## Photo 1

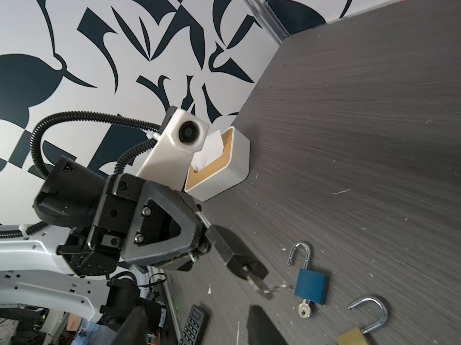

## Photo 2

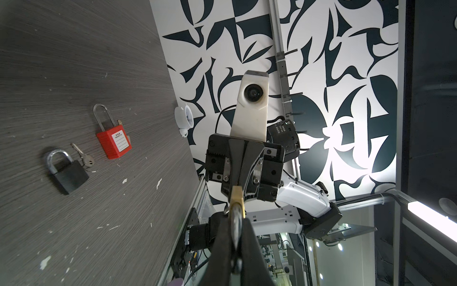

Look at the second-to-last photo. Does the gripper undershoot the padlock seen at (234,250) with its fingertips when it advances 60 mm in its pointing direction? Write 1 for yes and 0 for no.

0

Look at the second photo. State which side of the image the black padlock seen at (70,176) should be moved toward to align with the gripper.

right

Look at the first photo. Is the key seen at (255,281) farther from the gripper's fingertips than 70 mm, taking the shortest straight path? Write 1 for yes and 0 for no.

0

